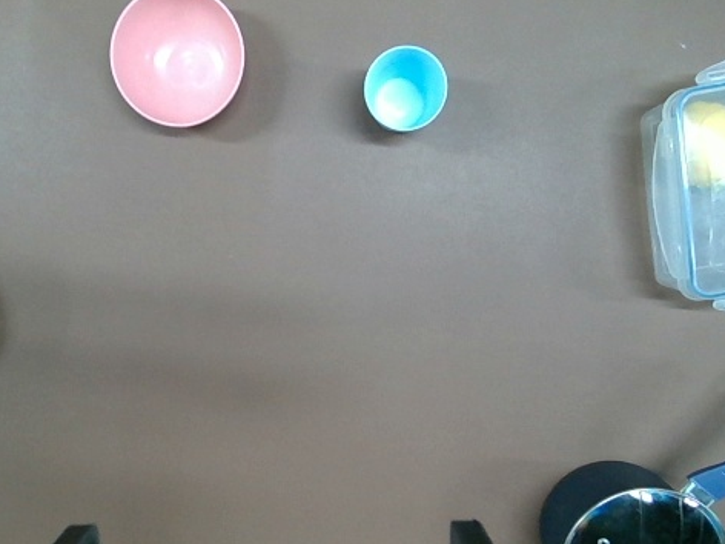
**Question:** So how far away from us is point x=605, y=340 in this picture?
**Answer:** approximately 0.676 m

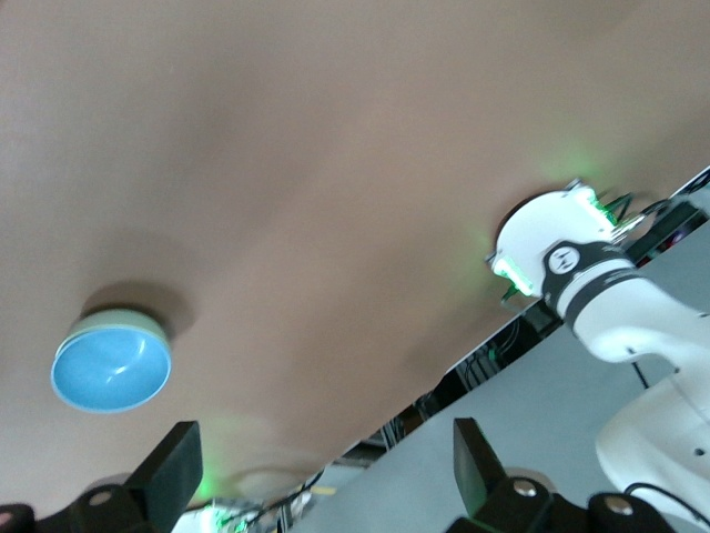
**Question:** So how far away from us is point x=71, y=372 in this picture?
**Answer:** approximately 0.551 m

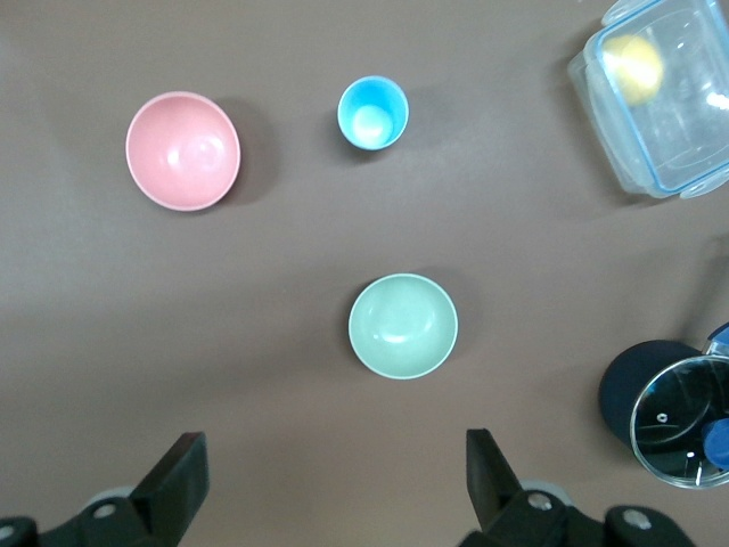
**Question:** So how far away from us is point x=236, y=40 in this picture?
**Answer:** approximately 0.543 m

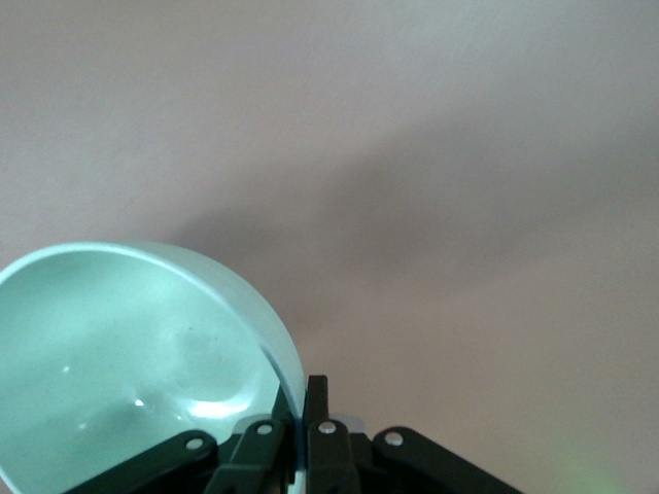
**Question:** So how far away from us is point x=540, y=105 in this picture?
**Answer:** approximately 0.287 m

